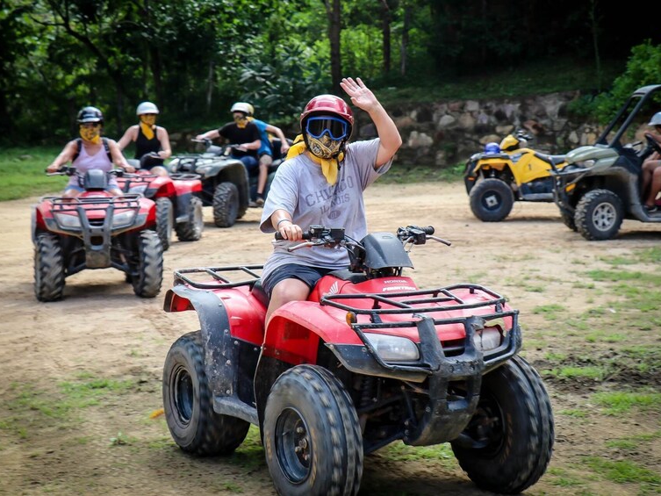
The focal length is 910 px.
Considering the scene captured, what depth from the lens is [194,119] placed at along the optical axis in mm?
26005

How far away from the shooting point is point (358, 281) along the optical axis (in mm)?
4159

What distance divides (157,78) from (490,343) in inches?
930

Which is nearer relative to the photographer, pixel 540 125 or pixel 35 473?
pixel 35 473

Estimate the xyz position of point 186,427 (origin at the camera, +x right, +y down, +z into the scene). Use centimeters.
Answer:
(-74, 93, 471)

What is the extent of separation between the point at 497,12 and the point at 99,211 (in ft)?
56.9

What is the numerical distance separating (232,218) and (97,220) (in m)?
5.63

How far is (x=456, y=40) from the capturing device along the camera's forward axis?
23.7 metres

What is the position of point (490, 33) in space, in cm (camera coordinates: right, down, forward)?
(405, -543, 2310)

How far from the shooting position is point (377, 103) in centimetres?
450

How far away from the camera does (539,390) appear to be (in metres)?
3.93

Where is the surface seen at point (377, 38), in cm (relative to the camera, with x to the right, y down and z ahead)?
(141, -624, 2714)

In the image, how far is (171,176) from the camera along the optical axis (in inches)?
511

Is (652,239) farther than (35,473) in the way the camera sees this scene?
Yes

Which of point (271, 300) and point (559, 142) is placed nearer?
point (271, 300)

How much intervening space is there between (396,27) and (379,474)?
23508 millimetres

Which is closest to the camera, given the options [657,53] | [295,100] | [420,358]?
[420,358]

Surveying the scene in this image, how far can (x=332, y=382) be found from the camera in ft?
12.2

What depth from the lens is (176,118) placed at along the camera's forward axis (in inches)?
1031

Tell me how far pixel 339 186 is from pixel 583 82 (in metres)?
18.3

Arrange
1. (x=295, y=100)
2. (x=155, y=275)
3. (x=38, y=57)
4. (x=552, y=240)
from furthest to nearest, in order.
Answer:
1. (x=38, y=57)
2. (x=295, y=100)
3. (x=552, y=240)
4. (x=155, y=275)

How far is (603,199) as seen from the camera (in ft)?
38.0

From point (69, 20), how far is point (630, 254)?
2086 cm
